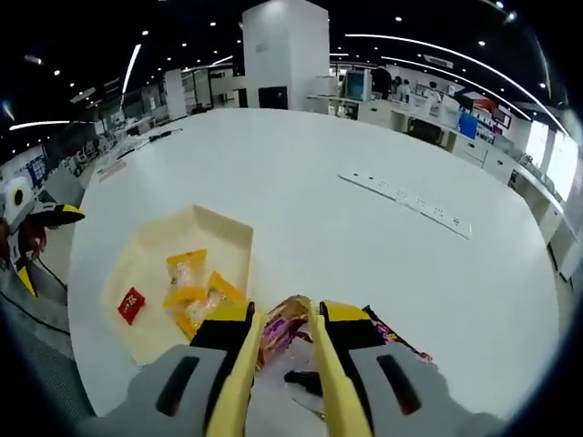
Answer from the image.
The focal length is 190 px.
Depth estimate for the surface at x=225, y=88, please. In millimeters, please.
Roughly 5152 mm.
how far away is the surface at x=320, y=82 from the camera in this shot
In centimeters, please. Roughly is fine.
211 cm from the camera.
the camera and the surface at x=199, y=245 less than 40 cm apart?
Yes.
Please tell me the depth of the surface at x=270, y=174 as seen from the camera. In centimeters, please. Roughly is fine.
The depth is 39 cm.
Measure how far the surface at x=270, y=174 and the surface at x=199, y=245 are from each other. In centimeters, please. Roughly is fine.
Around 22 cm.
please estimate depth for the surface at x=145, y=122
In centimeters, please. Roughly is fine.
Looks like 363 cm.
